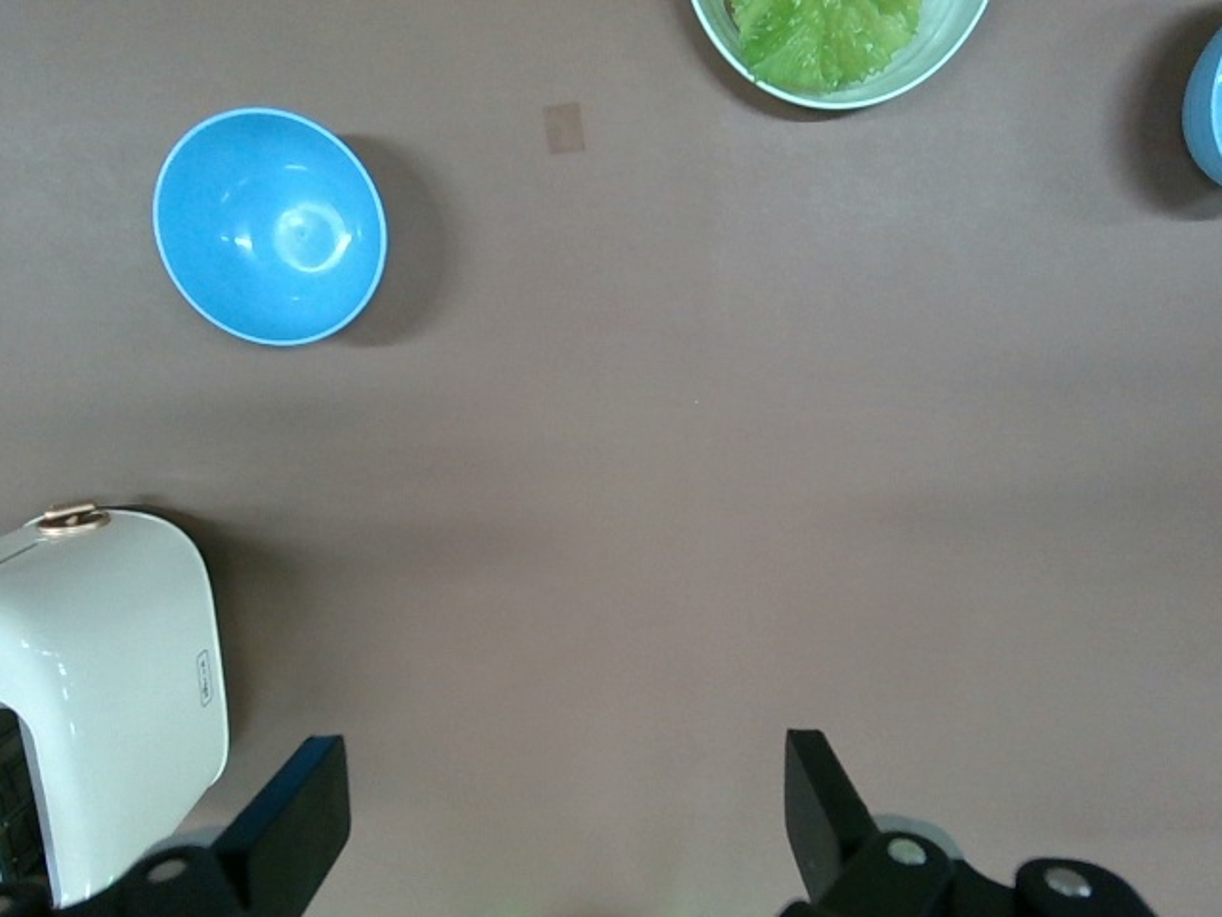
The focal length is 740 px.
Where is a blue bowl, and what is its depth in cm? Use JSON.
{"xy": [270, 228], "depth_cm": 47.8}
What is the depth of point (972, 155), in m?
0.496
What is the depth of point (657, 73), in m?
0.474
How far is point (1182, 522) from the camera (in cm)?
56.9
